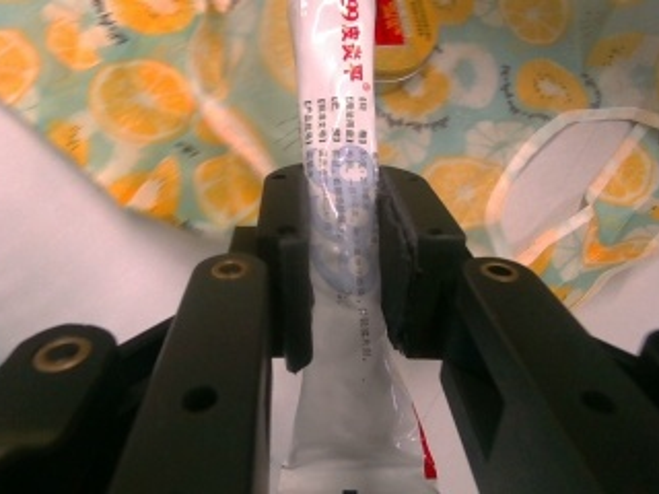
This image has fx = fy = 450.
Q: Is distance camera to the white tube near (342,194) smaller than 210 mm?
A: yep
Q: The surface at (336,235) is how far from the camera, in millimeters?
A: Roughly 89 mm from the viewpoint.
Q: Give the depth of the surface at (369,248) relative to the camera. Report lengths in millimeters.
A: Around 90 mm.
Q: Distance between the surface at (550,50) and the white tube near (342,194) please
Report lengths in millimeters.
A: Close to 281 mm.
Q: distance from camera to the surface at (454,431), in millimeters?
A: Somewhere near 221 mm.
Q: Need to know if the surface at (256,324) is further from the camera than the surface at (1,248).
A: nope
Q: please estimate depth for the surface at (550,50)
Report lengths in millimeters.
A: 300 mm.
